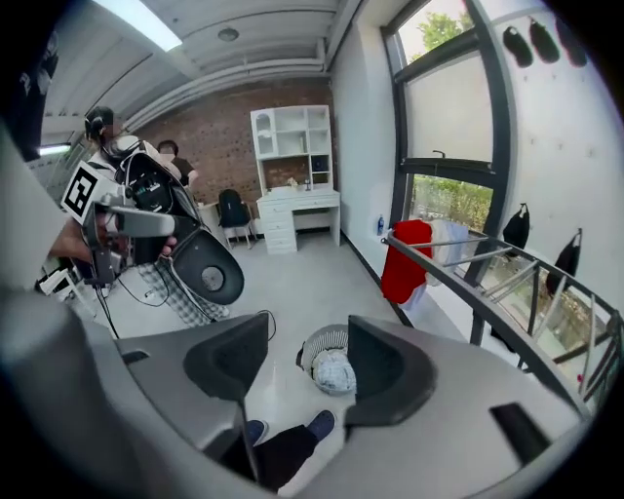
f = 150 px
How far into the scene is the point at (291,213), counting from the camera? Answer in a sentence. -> I'd estimate 1.78 m.
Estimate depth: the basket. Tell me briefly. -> Approximately 0.69 m.
